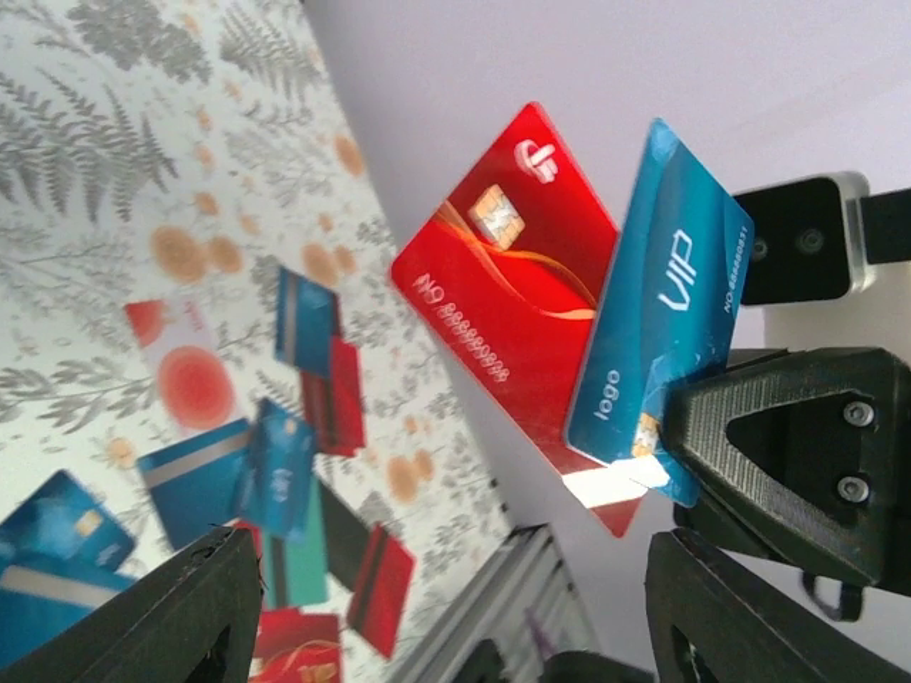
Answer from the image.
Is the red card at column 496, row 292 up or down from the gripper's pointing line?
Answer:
up
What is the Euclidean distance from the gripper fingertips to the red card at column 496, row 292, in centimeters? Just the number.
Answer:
5.2
